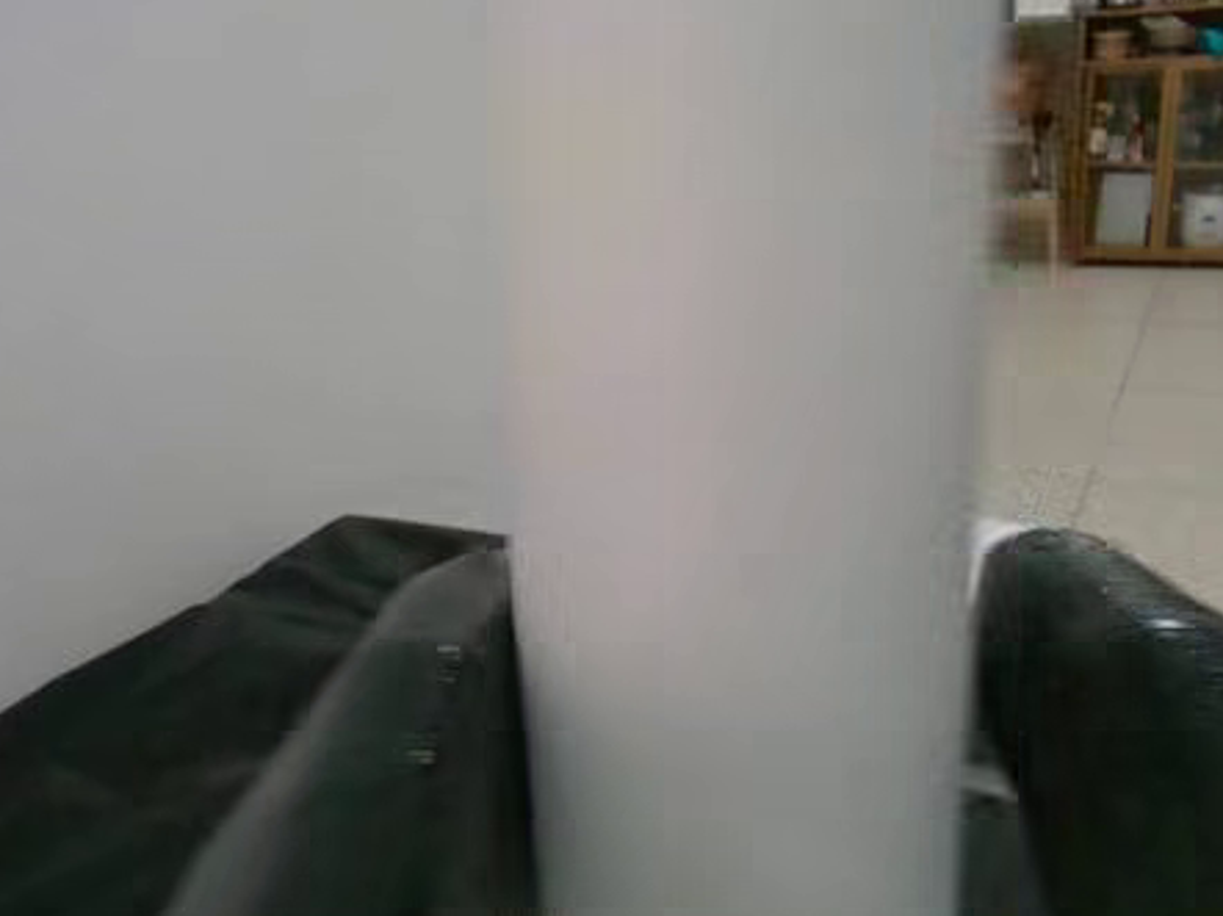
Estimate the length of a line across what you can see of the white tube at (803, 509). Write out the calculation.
Physical span ≈ 3.1 cm
Edges: (518, 509), (964, 509)
Span in the image = 964 − 518 = 446 px
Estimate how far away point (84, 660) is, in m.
0.662
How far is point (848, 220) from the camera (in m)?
0.067
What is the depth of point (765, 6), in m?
0.064
